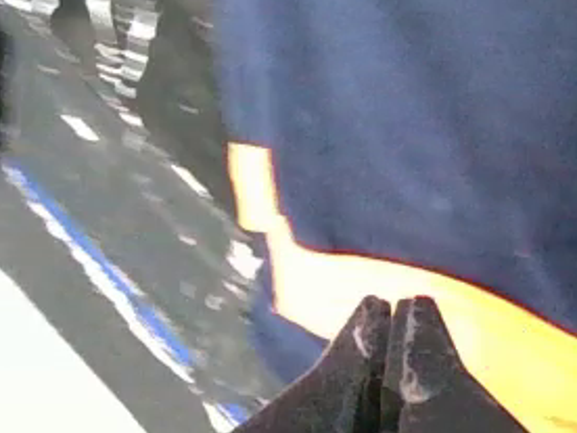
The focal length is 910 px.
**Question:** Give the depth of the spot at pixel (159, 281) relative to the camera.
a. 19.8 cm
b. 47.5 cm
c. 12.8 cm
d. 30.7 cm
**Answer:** d

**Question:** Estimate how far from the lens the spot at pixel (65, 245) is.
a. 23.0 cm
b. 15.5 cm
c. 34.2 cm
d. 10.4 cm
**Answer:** c

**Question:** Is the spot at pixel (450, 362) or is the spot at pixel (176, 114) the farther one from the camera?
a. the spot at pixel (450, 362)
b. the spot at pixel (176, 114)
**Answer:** b

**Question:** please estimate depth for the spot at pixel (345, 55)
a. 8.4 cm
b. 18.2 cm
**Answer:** b

